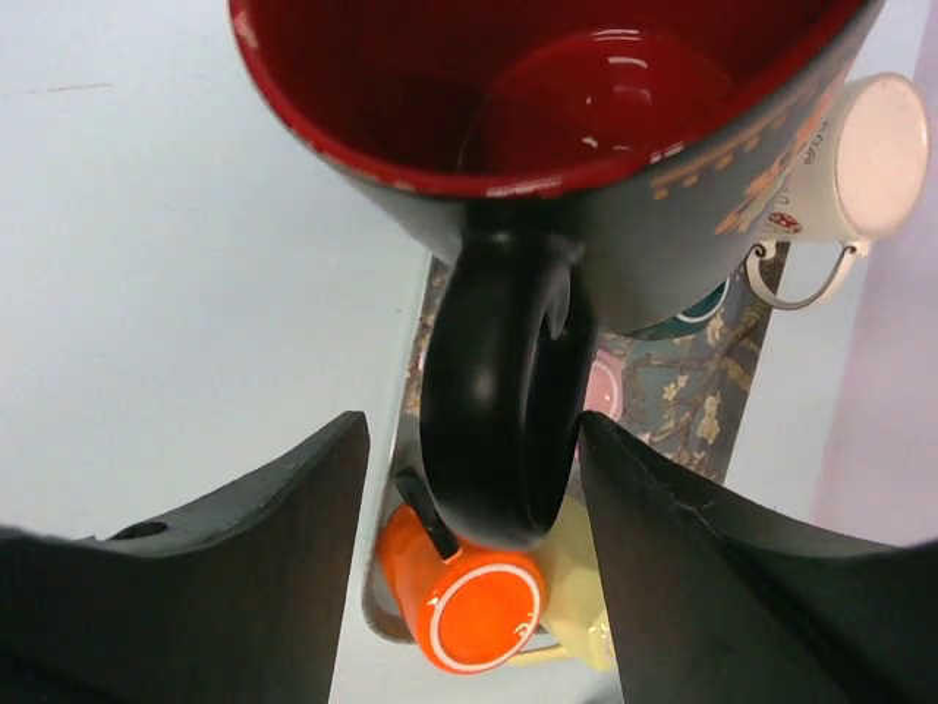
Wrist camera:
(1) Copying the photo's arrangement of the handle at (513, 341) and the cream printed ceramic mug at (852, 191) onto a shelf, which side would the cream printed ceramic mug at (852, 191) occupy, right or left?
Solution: Right.
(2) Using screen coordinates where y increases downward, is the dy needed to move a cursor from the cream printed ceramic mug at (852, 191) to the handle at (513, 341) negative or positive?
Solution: Positive.
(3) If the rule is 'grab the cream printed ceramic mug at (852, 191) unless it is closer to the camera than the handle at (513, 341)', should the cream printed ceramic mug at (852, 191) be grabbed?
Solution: Yes.
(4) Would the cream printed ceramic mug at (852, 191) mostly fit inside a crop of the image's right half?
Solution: Yes.
